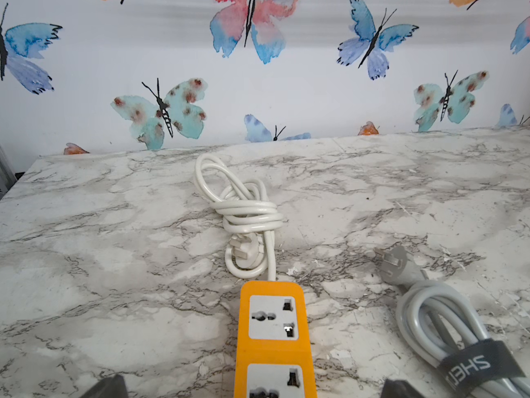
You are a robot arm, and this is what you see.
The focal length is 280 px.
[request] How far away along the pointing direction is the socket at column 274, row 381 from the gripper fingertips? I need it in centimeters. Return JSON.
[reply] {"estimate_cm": 4.8}
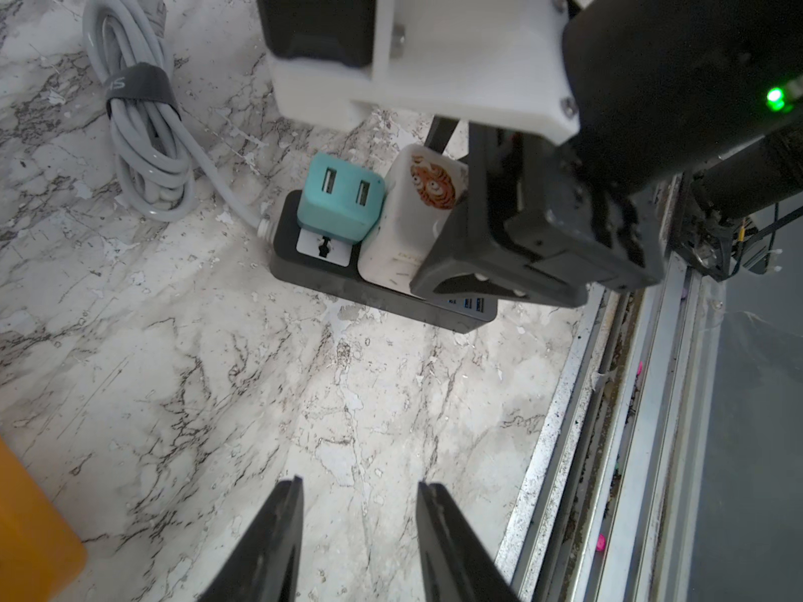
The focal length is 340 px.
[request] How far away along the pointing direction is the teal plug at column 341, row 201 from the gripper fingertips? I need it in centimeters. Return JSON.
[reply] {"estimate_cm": 10.8}
